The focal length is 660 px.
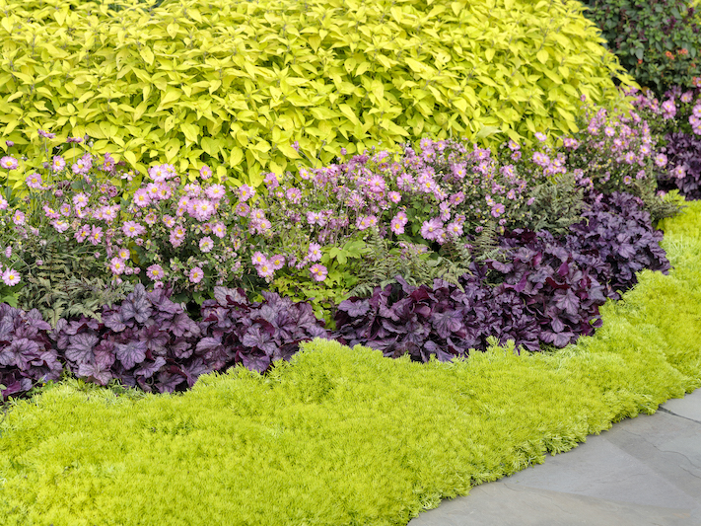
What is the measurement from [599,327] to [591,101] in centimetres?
251

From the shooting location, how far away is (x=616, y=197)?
15.8ft

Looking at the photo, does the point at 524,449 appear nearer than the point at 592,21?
Yes

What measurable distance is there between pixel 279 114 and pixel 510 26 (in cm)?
216

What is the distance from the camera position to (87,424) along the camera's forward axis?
2603 mm

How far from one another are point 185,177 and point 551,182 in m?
2.50

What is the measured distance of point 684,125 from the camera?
20.2 ft

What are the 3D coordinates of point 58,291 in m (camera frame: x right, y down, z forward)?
(-1.43, 0.14, 3.23)

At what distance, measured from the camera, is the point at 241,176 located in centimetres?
420

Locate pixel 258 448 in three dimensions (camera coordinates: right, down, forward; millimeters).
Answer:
(-350, 708, 2510)

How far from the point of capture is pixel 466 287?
11.9 feet

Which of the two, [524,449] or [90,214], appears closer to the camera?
[524,449]

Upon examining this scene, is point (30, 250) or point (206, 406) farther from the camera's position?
point (30, 250)

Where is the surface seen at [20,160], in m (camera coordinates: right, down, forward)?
(-2.02, -0.63, 4.04)

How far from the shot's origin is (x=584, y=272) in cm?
383

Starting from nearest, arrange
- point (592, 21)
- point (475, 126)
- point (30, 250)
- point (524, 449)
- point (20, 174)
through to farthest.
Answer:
1. point (524, 449)
2. point (30, 250)
3. point (20, 174)
4. point (475, 126)
5. point (592, 21)

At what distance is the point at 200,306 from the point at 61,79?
192 centimetres

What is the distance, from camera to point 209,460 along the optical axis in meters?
2.43

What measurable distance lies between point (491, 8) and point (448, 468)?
13.5 ft

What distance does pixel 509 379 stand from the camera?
309 centimetres

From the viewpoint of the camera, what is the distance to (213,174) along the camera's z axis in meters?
4.18

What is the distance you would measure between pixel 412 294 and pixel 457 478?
1.05 m

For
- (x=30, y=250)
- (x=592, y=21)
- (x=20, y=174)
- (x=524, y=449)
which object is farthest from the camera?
(x=592, y=21)
